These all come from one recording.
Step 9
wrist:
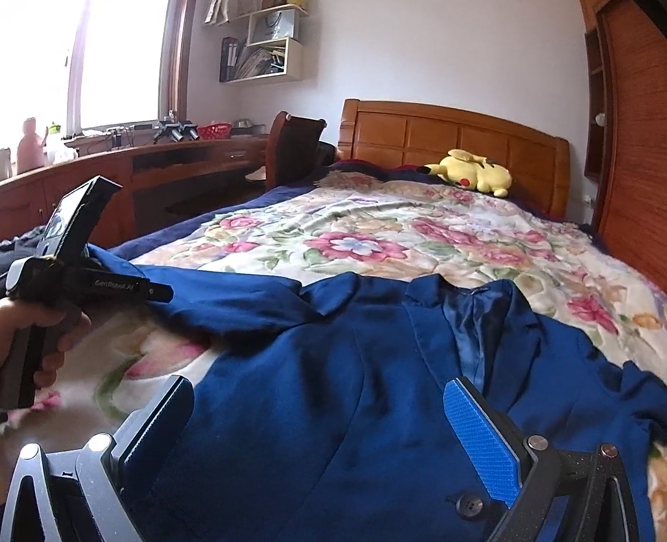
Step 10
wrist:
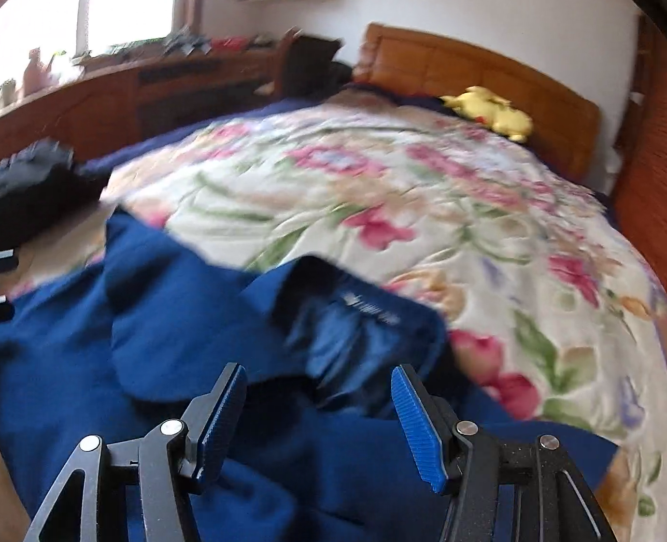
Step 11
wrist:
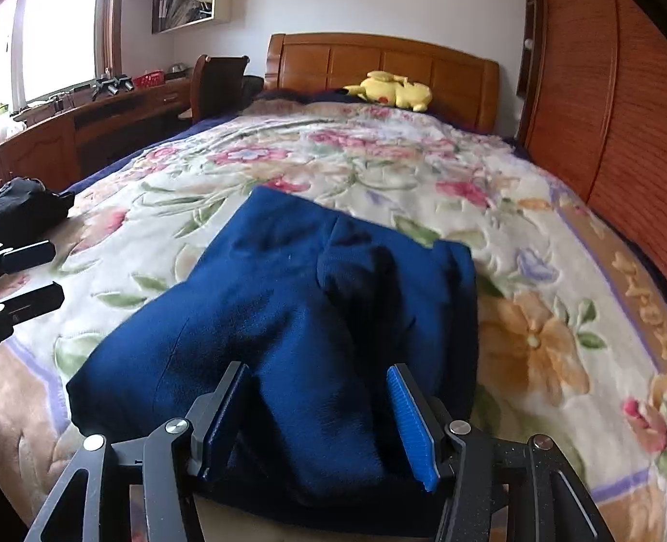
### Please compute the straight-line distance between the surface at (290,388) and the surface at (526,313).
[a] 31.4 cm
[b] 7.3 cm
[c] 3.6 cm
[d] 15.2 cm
a

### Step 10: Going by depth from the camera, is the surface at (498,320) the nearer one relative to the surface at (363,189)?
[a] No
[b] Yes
b

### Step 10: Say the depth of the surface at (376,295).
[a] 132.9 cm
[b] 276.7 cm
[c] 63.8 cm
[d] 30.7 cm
d

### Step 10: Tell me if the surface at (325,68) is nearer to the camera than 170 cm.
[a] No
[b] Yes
b

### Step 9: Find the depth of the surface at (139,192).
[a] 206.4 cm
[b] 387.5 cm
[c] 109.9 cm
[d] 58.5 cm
c

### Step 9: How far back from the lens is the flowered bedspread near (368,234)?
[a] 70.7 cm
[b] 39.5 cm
a

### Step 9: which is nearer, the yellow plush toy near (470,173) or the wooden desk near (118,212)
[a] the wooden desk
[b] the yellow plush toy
a

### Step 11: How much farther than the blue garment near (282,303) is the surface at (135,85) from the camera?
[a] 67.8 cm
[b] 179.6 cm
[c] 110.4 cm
c

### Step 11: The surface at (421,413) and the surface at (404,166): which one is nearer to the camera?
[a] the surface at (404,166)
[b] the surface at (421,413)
b

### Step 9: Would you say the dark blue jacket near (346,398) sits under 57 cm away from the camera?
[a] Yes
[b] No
a

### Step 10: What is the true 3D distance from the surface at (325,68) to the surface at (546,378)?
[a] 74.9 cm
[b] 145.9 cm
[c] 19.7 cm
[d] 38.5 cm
b

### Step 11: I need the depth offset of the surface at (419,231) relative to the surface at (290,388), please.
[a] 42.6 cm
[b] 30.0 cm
b

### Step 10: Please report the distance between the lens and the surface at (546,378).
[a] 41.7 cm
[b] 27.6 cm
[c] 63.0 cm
b

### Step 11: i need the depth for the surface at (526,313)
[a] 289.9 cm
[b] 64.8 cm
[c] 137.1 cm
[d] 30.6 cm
d

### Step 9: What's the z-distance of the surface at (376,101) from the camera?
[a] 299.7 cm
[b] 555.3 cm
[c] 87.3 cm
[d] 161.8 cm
d

